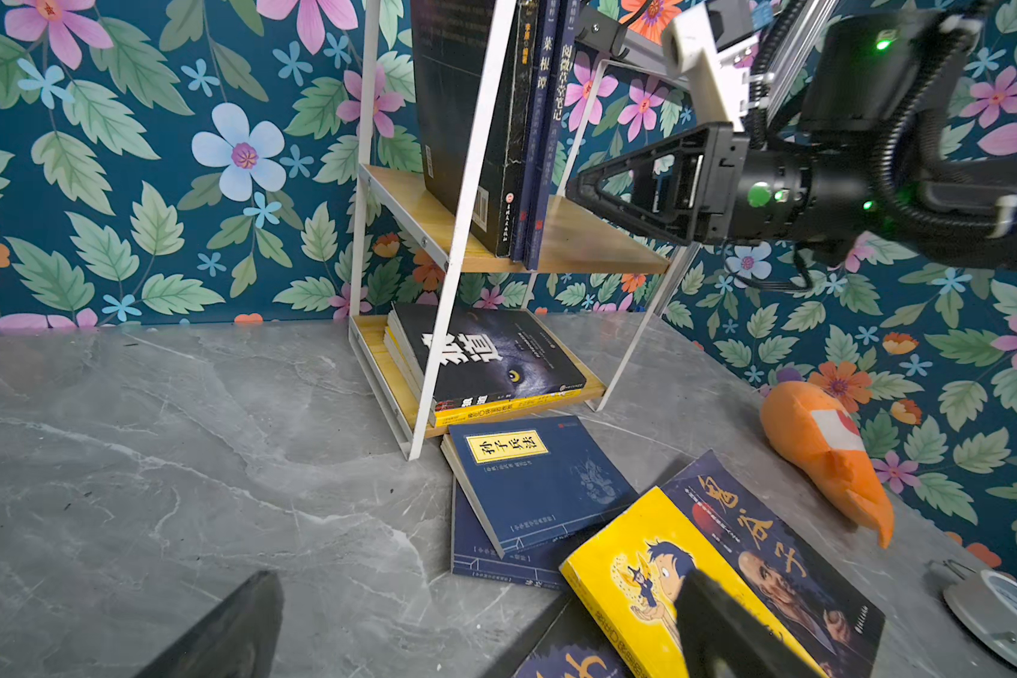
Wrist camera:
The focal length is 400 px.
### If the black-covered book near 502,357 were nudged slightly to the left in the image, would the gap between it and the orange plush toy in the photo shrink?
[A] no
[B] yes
[A]

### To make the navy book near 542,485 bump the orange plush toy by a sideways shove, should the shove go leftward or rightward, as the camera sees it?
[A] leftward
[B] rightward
[B]

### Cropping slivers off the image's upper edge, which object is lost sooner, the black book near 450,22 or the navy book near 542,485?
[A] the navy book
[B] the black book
[B]

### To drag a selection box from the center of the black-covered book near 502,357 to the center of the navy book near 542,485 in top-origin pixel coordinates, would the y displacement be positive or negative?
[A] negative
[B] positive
[B]

